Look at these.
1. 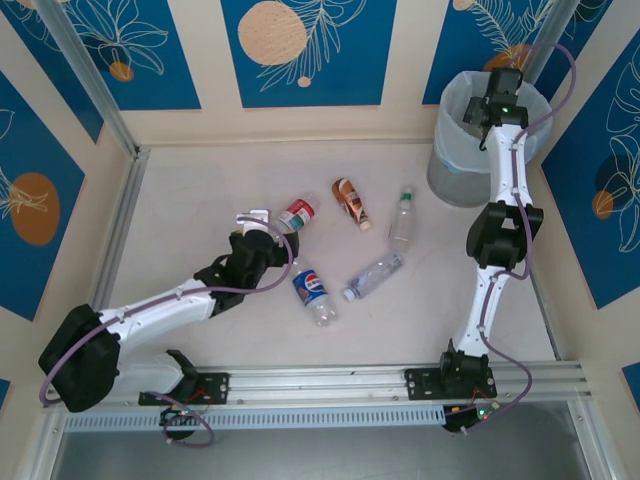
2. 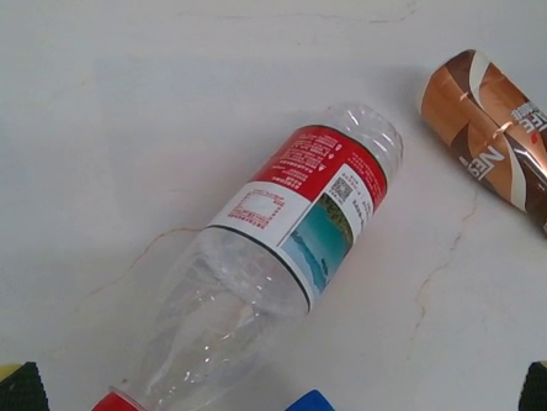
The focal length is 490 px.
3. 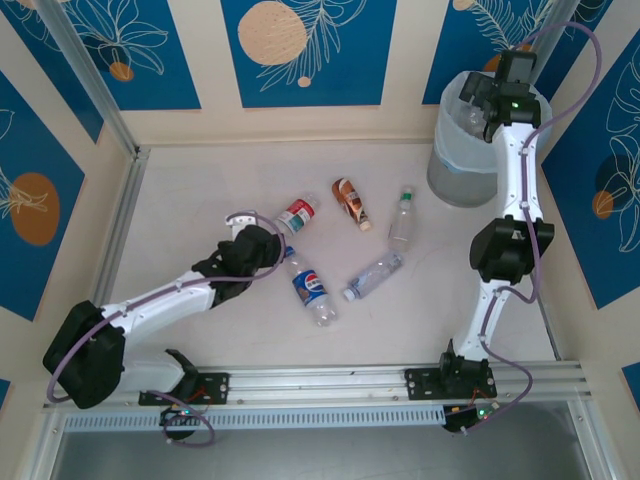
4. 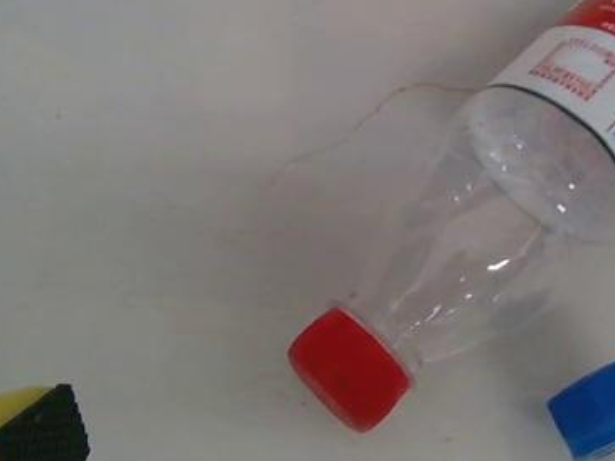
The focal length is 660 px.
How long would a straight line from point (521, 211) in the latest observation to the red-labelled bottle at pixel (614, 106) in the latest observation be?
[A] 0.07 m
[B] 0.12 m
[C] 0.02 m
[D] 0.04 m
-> [D] 0.04 m
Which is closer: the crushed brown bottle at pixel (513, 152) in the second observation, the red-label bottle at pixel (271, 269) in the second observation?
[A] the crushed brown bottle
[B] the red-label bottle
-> [B] the red-label bottle
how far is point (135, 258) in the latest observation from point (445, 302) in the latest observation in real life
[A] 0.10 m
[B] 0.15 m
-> [A] 0.10 m
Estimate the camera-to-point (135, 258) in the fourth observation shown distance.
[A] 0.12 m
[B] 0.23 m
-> [B] 0.23 m
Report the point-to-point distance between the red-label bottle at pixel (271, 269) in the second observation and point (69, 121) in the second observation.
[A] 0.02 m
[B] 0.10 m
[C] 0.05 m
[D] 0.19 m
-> [D] 0.19 m
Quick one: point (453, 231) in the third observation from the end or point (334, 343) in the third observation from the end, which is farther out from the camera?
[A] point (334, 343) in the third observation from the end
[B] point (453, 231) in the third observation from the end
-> [B] point (453, 231) in the third observation from the end
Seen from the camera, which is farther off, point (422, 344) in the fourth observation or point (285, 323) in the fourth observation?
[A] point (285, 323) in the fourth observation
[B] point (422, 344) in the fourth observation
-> [A] point (285, 323) in the fourth observation
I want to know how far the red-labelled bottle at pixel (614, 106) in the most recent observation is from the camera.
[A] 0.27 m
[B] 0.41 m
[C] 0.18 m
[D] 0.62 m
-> [C] 0.18 m
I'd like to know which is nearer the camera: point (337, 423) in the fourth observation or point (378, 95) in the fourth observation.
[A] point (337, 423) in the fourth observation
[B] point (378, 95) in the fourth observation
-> [A] point (337, 423) in the fourth observation
